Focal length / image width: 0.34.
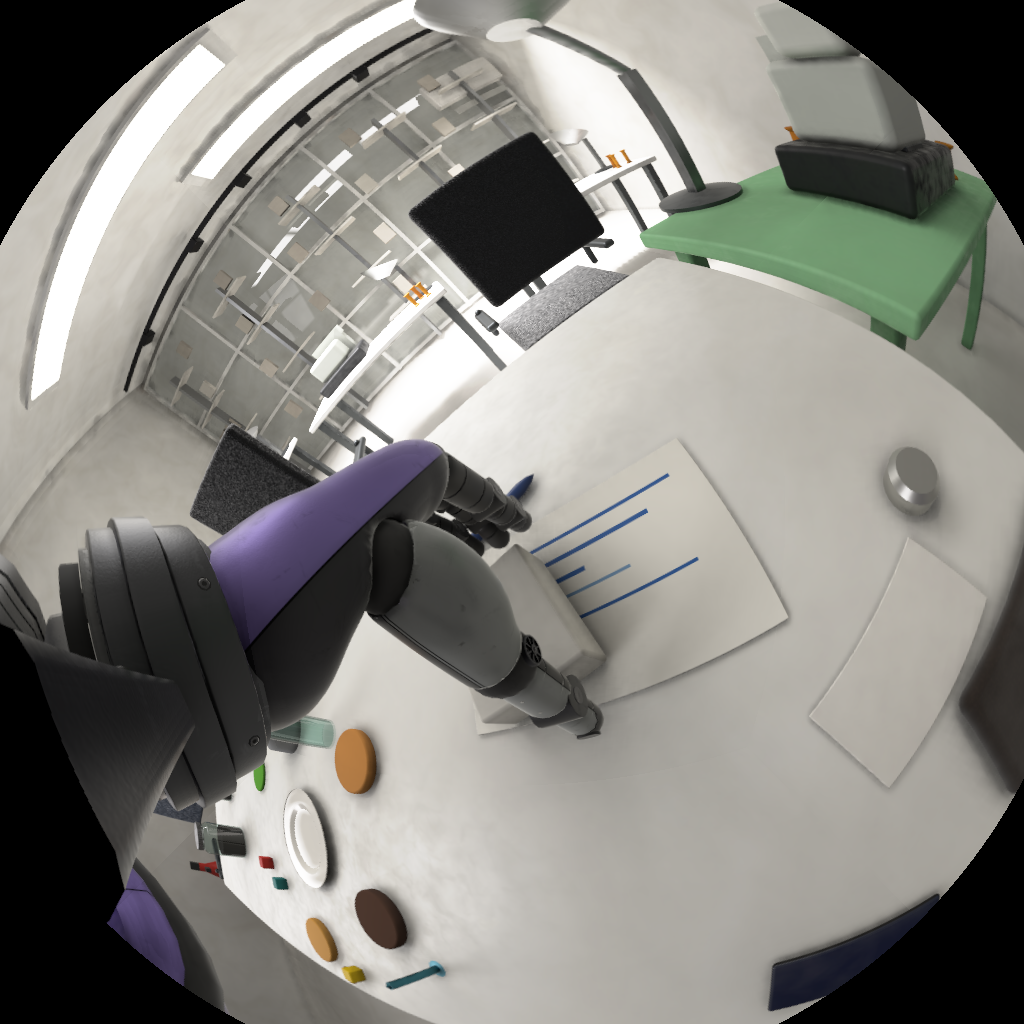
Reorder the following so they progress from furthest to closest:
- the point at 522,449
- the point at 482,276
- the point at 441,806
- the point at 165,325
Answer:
the point at 165,325 > the point at 482,276 > the point at 522,449 > the point at 441,806

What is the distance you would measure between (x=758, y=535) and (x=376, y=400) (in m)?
4.547

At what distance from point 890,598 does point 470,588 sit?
29.3cm

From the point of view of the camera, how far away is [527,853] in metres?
0.204

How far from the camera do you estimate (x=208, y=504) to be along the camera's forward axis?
0.901 metres

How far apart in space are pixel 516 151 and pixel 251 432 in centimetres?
278.8

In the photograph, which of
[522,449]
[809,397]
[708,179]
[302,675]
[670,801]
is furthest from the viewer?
[708,179]

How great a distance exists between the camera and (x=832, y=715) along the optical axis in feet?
0.442

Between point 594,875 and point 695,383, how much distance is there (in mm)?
500

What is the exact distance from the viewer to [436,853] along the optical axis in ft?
0.792

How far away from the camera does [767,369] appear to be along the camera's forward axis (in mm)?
290

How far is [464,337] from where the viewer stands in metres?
3.214

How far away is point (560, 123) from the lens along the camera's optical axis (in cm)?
205.1

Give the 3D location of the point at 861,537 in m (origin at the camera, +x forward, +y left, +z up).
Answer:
(0.174, -0.274, -0.020)

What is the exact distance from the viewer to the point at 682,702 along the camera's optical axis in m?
0.214

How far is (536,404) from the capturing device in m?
0.511

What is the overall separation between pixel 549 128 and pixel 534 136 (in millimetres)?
3818

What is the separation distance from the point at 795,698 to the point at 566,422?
401 millimetres

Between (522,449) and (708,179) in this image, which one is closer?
(522,449)

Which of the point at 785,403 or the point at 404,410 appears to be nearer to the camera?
the point at 785,403

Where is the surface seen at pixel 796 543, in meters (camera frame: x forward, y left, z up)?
(0.212, -0.227, -0.025)

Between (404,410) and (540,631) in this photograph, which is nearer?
(540,631)

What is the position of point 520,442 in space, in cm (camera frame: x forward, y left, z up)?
(48.8, -1.2, 9.9)
